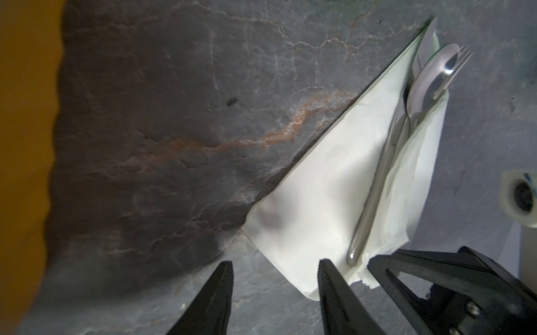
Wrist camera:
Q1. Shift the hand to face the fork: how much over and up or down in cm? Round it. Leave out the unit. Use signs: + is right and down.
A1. (+18, -10)

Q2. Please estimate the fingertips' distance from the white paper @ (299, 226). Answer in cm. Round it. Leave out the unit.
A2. 4

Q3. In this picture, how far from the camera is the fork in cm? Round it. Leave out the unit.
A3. 17

